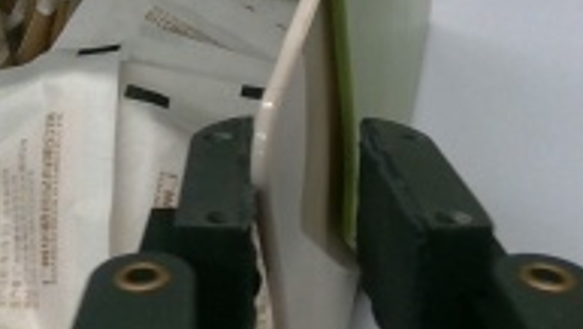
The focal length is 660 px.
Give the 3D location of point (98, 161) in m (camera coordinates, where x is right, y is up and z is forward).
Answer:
(-0.041, 0.001, 0.137)

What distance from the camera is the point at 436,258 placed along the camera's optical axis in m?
0.076

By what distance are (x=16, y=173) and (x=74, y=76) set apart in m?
0.026

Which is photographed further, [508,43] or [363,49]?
[508,43]

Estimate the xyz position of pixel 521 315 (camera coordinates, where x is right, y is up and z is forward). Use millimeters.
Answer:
(22, -15, 67)

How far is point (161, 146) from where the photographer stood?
5.63 inches

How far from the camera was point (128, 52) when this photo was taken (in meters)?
0.160

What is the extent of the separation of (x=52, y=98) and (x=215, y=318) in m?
0.090

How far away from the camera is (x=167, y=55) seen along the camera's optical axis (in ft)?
0.524

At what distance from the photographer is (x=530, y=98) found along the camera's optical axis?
9.04 inches

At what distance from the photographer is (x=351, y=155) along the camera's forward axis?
109 mm

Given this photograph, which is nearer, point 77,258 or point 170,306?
point 170,306

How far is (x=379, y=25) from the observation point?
12.4 centimetres

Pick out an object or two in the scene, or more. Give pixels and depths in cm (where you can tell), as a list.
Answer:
- sachets (10,209): 13.9 cm
- inner drawer (288,224)

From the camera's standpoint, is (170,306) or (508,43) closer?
(170,306)

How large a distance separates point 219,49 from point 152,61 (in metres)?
0.017

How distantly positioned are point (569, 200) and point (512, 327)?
0.148m

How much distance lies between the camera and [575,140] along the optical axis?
21.6 cm
